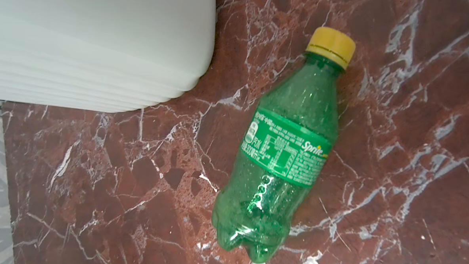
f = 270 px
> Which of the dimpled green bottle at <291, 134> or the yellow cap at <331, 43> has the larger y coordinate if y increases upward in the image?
the yellow cap
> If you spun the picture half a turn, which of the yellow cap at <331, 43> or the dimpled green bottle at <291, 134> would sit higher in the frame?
the dimpled green bottle
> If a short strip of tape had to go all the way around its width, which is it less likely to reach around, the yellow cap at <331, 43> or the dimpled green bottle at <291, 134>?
the dimpled green bottle
